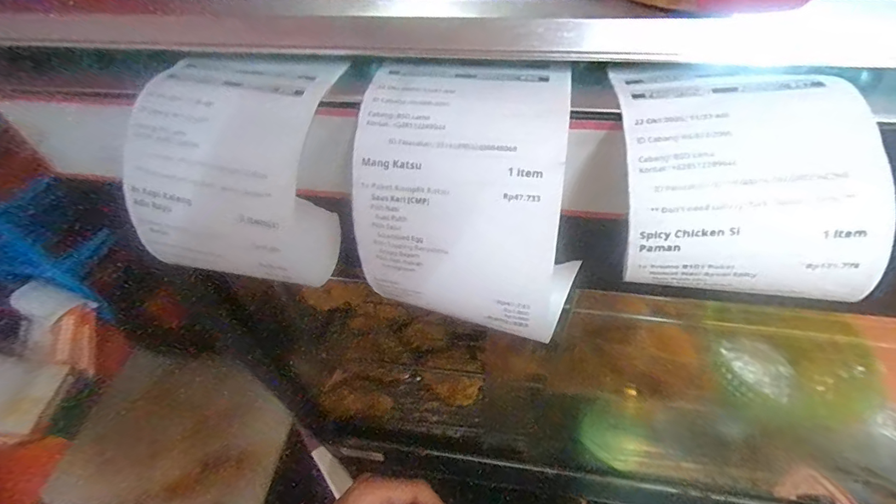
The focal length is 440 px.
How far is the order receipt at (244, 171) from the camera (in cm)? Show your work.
Edge pixels: (235, 58), (237, 274)
Real size ~ 10.3 cm
Size in the image = sqrt((237 - 235)**2 + (274 - 58)**2) = 216 px
Depth = focal length * real size / size in the image = 440 * 10.3 / 216 = 21.0 cm
